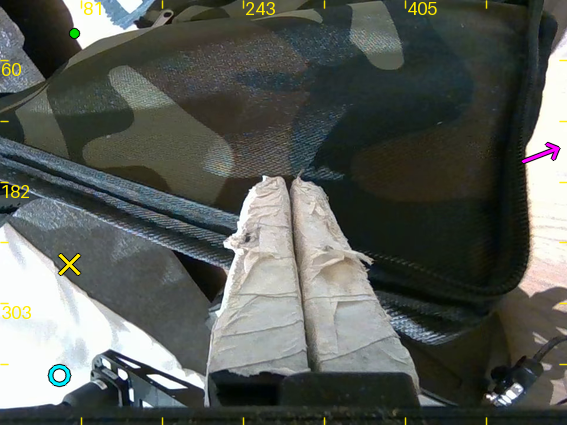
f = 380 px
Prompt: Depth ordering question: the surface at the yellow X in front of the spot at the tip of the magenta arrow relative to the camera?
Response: No.

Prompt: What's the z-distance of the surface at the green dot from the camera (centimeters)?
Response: 67.0 cm.

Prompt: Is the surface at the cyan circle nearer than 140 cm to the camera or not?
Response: Yes.

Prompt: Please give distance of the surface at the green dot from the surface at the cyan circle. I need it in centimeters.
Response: 65.3 cm.

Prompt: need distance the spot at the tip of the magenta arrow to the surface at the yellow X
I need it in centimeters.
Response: 80.6 cm.

